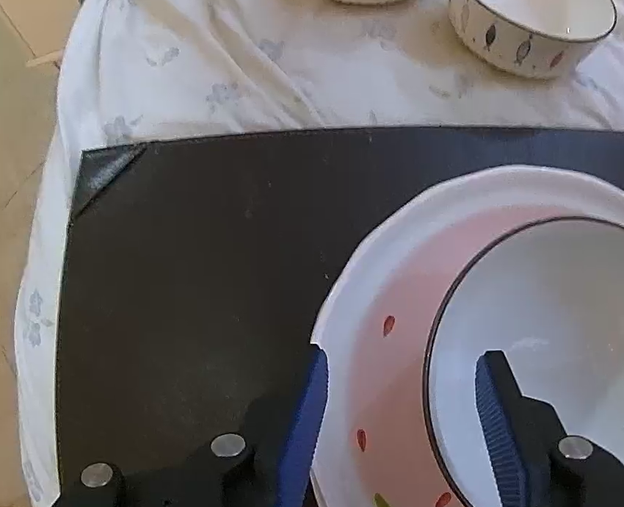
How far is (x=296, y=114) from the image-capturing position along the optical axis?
253mm

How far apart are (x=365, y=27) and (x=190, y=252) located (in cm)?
18.2

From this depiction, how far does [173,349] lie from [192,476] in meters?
0.149

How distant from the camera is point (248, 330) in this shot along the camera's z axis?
213 mm

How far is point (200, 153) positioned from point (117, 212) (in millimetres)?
58

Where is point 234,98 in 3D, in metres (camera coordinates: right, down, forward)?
(-0.049, -0.092, 0.260)

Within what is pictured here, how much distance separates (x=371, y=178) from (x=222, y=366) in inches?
4.80

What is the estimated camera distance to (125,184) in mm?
246

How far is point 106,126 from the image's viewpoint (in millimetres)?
260

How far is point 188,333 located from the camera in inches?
8.47

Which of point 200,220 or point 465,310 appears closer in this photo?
point 465,310

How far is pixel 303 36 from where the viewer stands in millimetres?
272

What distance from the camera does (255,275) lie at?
0.729 ft

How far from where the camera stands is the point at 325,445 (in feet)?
0.503

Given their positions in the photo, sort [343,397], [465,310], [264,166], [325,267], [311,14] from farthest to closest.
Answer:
[311,14] > [264,166] > [325,267] > [343,397] > [465,310]

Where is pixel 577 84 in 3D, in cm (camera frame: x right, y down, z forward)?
(17.3, -11.5, 24.9)

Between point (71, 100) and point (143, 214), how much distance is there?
113mm

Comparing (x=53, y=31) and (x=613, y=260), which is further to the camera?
(x=53, y=31)

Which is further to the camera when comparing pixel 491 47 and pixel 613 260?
pixel 491 47

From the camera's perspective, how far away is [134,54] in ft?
0.909

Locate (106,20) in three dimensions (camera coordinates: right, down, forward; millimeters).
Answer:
(-165, -171, 287)

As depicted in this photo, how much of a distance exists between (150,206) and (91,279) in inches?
2.05

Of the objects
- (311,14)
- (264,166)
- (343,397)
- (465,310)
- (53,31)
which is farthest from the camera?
(53,31)
